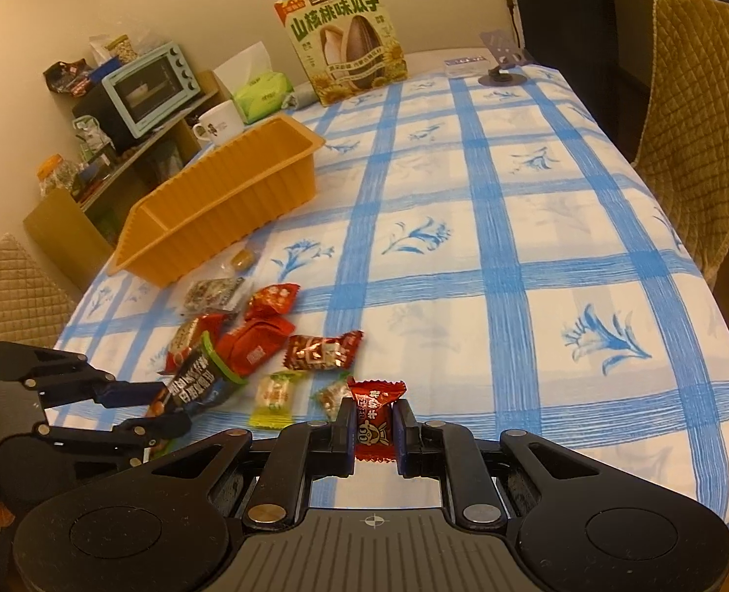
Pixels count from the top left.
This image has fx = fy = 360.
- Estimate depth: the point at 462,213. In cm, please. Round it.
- about 31 centimeters
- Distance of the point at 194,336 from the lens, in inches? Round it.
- about 11 inches
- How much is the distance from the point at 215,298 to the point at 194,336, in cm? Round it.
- about 4 centimeters
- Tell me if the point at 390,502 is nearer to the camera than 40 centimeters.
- yes
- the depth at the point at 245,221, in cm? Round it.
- about 38 centimeters
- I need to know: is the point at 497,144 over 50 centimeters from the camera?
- no
